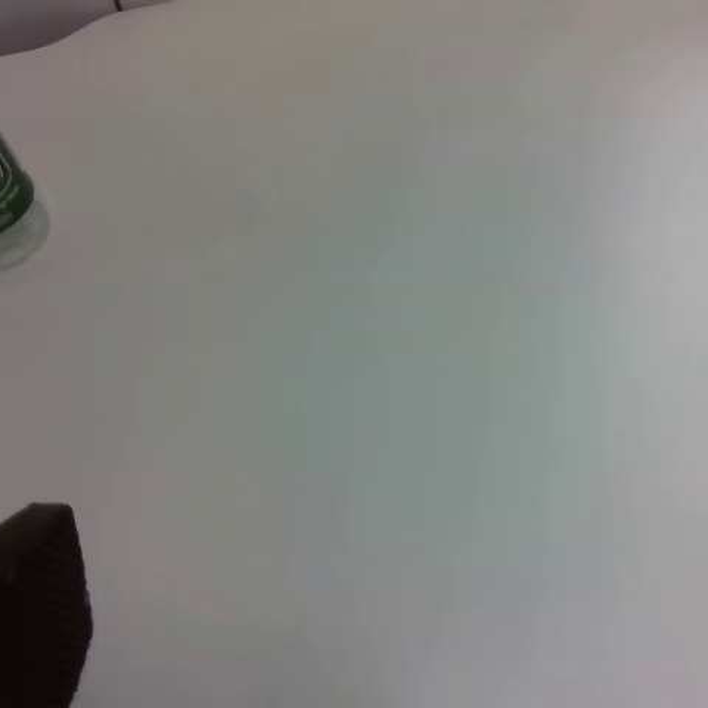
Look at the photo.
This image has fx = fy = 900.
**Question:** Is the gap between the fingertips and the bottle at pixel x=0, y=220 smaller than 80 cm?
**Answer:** Yes

